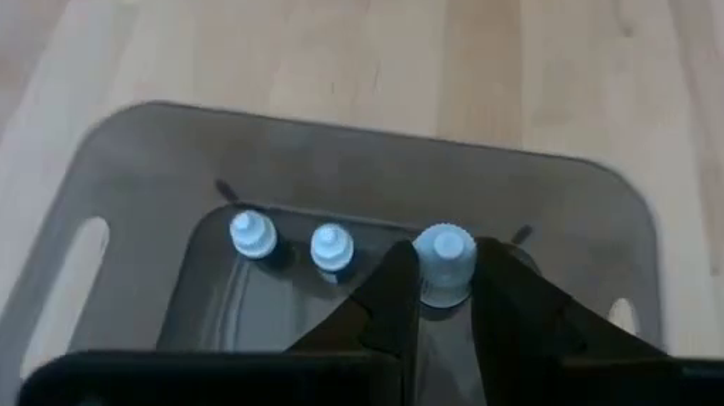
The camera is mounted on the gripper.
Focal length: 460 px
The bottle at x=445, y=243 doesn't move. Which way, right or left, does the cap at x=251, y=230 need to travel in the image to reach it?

Right.

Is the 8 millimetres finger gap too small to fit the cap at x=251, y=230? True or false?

True.

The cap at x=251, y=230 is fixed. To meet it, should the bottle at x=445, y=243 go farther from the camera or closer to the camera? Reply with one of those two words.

Farther.

